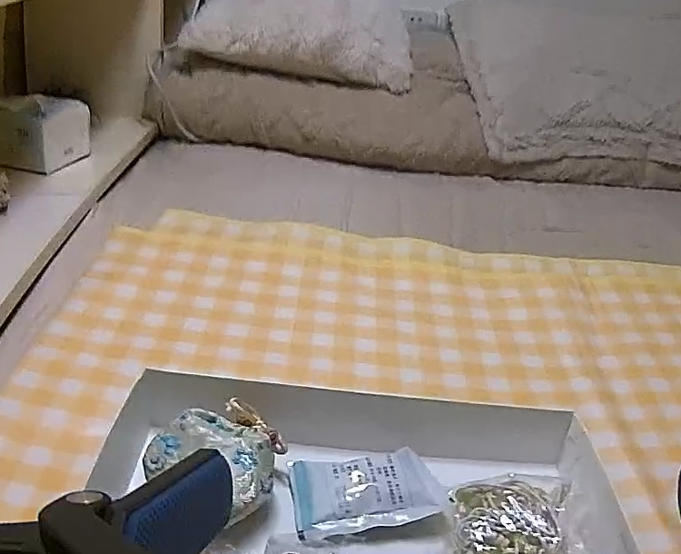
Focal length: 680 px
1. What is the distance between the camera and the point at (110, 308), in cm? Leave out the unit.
60.8
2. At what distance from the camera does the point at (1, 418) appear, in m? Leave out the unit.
0.454
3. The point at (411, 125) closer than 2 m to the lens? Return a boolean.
true
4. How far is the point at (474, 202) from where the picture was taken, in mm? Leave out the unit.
944
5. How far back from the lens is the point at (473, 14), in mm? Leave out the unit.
1181
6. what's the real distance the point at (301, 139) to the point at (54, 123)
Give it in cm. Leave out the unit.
37.5
